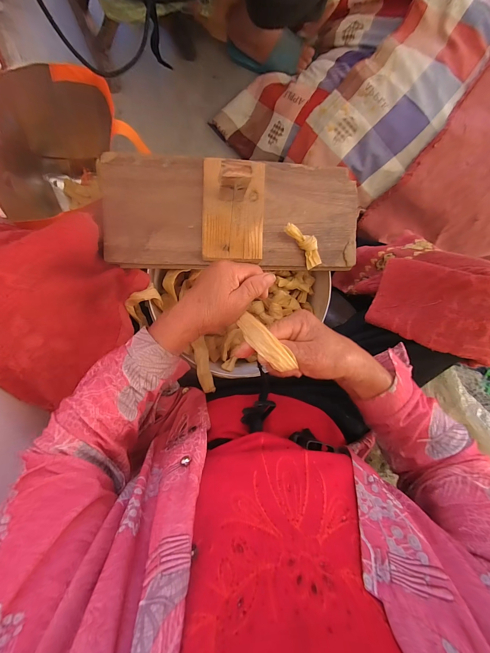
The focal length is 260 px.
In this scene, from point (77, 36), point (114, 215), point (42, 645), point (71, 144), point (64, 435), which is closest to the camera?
point (42, 645)

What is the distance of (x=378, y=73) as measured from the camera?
1.694 feet

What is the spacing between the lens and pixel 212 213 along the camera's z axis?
0.381m

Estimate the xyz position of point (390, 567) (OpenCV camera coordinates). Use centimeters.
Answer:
(11.0, 18.2, 19.8)

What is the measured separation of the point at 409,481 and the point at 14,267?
506 mm

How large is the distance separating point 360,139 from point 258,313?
439 mm

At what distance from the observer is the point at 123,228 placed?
0.381m

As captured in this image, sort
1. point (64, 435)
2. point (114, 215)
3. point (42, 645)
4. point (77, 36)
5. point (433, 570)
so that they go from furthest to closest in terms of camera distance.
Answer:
point (77, 36)
point (114, 215)
point (64, 435)
point (433, 570)
point (42, 645)

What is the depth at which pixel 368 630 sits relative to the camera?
0.169 metres

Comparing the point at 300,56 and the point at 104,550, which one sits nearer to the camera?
the point at 104,550

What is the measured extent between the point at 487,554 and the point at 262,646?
0.189 m

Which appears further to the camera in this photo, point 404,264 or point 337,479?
point 404,264

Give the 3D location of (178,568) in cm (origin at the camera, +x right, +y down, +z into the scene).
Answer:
(-4.7, 17.1, 18.5)

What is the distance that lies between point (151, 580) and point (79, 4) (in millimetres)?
1067

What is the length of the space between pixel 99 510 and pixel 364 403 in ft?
0.939

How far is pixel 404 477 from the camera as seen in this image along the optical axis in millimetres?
327

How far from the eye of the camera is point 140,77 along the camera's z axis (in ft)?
2.183

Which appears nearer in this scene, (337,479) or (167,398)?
(337,479)

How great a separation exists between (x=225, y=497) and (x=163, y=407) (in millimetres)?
169

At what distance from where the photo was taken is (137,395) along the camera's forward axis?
0.935ft

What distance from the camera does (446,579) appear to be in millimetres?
185

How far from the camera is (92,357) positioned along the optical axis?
32.8 cm

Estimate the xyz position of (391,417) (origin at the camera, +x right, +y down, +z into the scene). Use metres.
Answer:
(0.163, 0.101, 0.292)
